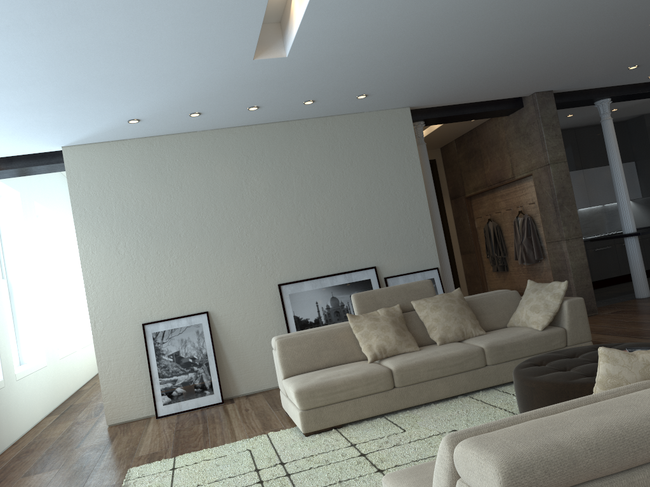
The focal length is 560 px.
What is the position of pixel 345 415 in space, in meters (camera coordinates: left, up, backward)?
(-0.15, -1.28, -4.21)

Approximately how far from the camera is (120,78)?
4.48m

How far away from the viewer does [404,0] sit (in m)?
4.03

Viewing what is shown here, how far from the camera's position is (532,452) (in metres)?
1.34

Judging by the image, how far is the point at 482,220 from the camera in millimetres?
9397

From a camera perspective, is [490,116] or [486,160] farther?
[486,160]

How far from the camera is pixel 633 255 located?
26.3 ft

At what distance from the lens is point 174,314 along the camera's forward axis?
6.11 m

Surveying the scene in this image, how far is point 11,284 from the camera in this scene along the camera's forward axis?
7.64 m

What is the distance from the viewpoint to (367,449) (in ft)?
11.9

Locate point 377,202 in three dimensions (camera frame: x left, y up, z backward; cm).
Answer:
(-63, 49, -675)

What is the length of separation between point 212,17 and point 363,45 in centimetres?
145

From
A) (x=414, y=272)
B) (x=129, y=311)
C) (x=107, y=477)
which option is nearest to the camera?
(x=107, y=477)

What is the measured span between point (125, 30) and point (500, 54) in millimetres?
3630

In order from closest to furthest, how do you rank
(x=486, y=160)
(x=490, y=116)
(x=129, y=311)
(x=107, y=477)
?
(x=107, y=477), (x=129, y=311), (x=490, y=116), (x=486, y=160)

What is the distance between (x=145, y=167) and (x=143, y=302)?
1.47 m

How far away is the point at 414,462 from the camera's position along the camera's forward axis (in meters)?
3.25

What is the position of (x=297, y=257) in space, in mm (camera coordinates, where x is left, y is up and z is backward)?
(317, -164, -6470)

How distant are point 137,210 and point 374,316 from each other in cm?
293

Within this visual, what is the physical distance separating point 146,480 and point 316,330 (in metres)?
1.84

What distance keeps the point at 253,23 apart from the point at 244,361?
3.68m

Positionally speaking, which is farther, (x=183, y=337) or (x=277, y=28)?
(x=183, y=337)

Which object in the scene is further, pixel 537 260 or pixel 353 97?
pixel 537 260
